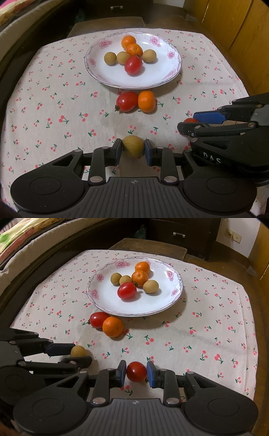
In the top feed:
Find the distance between the white flowered plate at <161, 74> and the camera.
Depth: 0.226 m.
what is distance of the cherry-print cloth at <50, 104> to the camera
Looks like 0.195 m.
What's the depth to the tan longan at <133, 146>?
The depth is 0.144 m.
